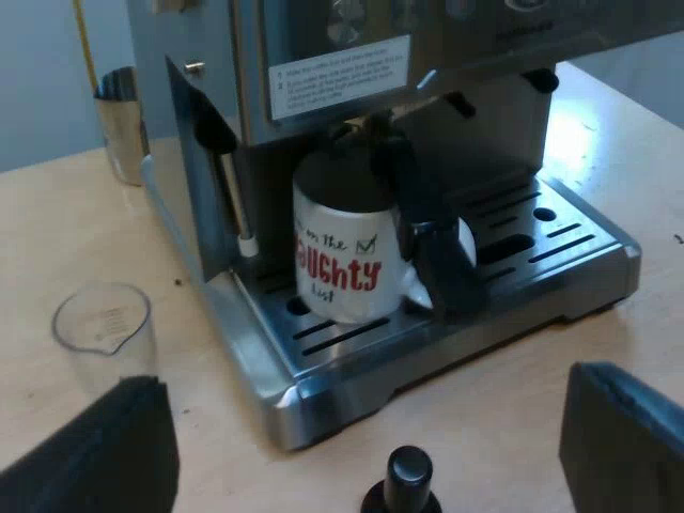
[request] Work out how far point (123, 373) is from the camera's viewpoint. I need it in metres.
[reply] 0.364 m.
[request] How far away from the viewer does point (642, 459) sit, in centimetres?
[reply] 9.2 cm.
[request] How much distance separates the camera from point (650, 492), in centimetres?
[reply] 9.0 cm.
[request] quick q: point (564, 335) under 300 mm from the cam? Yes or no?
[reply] No.
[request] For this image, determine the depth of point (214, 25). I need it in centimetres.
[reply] 27.5 cm.
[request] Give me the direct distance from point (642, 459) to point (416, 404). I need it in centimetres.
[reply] 37.3 cm.
